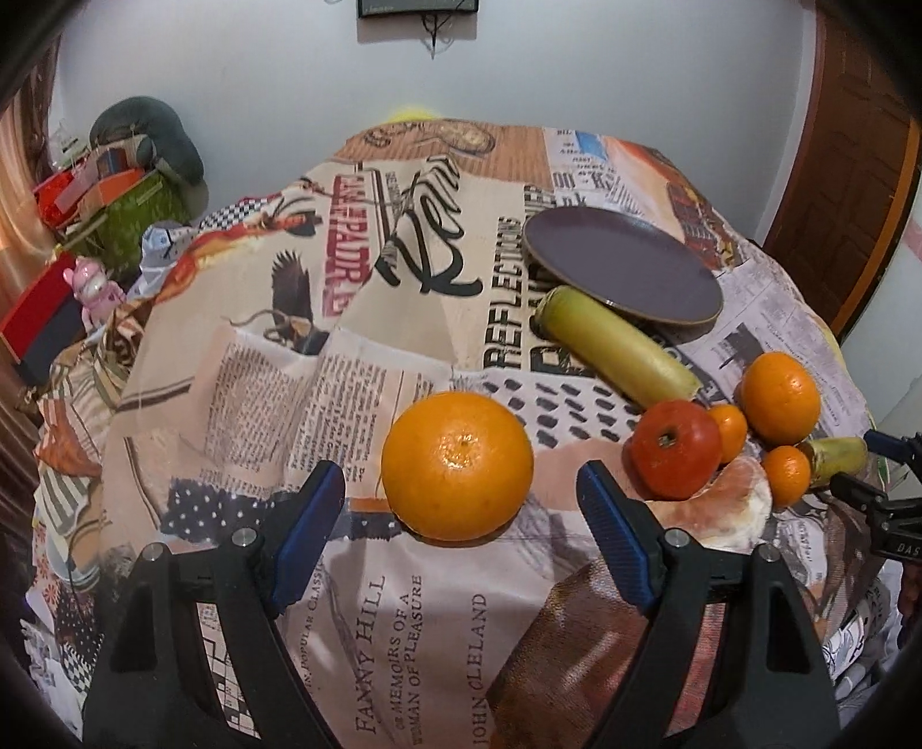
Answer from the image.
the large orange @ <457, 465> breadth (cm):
6.0
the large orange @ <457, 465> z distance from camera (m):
0.123
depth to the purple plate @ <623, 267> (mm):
287
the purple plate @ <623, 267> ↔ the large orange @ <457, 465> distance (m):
0.254
